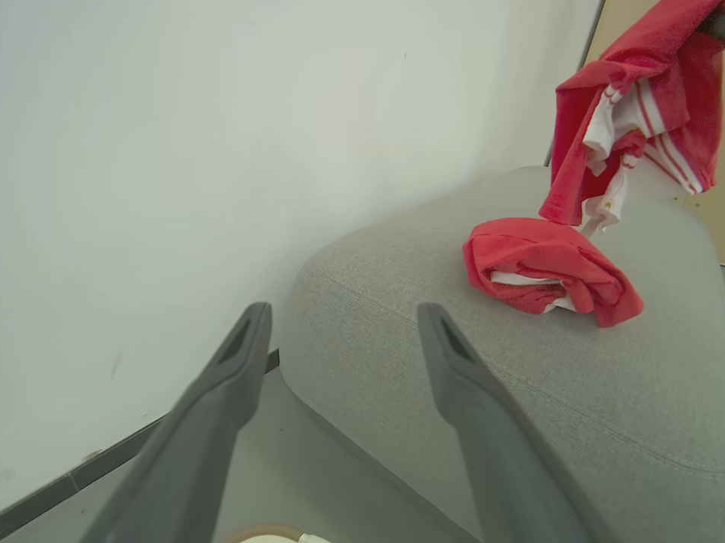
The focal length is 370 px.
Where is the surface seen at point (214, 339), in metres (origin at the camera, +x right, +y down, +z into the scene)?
(-0.239, 0.112, 0.591)

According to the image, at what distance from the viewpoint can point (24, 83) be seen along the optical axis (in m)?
0.288

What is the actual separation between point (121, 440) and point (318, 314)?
357mm

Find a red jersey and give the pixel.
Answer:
(655, 90)

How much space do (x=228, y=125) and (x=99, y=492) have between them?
0.529 meters

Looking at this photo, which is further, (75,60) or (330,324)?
(330,324)

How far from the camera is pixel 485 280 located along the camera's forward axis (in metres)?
0.374

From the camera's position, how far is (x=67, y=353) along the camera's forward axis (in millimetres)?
414

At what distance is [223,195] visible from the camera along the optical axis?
1.607 ft

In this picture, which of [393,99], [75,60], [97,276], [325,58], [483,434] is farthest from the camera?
[393,99]

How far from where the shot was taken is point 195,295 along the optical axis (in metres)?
0.525

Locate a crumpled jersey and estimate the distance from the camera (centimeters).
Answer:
[550,271], 35.5 centimeters

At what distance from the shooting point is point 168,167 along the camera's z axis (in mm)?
416

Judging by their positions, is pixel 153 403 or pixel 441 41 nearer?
pixel 153 403

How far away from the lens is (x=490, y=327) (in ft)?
1.290

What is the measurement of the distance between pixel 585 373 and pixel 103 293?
0.523 metres

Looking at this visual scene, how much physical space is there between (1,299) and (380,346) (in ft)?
1.286

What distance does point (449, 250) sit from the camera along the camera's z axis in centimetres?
50.9

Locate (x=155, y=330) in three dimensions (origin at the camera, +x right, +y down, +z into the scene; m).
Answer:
(-0.284, 0.082, 0.495)

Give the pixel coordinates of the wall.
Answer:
(57, 189)
